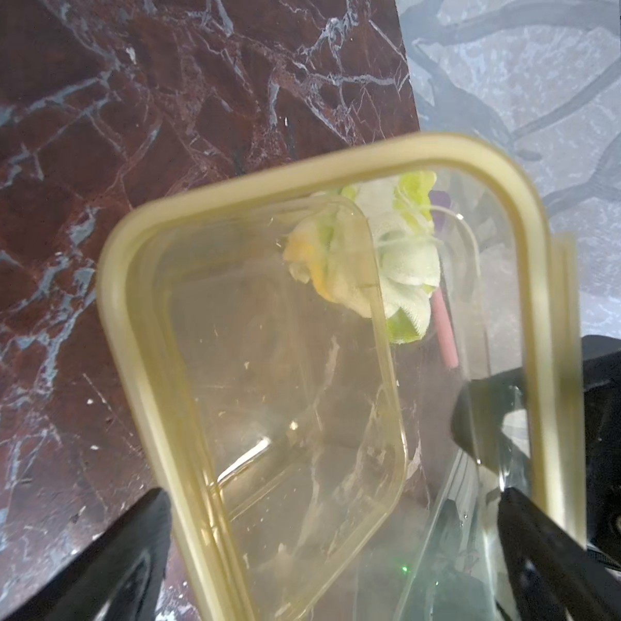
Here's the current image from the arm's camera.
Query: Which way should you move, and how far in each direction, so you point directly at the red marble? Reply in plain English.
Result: You point straight at the red marble after moving 0.119 m left and 0.090 m up.
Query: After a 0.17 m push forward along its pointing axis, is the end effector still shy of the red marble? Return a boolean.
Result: false
